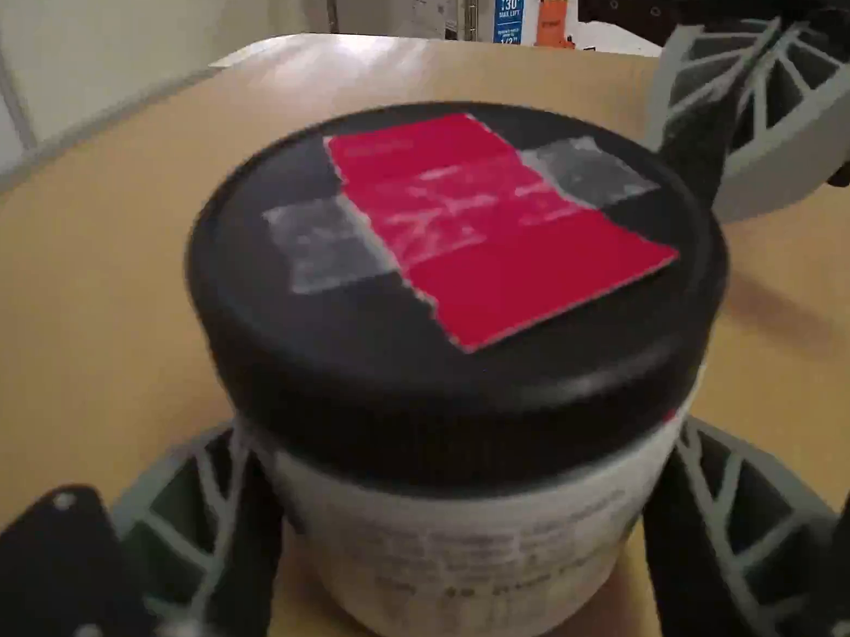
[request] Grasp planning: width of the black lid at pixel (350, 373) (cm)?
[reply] About 6.2 centimeters, judging by the image.
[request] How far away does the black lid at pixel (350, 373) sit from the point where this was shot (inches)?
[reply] About 2.0 inches.
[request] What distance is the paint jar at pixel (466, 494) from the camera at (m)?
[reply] 0.059 meters.
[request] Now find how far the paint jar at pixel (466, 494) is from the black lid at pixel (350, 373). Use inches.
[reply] Roughly 0.8 inches in a straight line.
